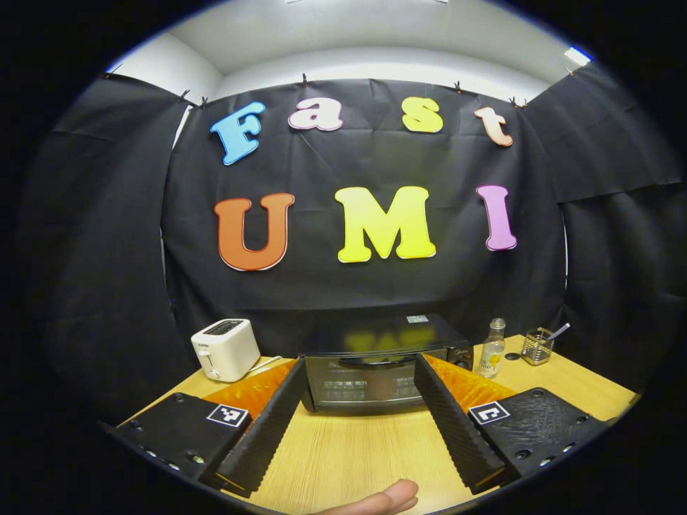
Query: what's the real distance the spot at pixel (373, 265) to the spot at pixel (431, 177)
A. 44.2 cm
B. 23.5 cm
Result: A
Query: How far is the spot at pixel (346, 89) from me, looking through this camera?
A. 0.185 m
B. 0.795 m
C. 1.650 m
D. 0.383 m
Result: B
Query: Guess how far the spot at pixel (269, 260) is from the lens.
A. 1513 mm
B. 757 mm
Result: B
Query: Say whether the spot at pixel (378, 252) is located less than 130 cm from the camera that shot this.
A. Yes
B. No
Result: A
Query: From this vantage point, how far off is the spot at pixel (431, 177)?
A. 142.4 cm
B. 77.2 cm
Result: B
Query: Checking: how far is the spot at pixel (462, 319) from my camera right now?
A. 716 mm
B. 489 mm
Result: A
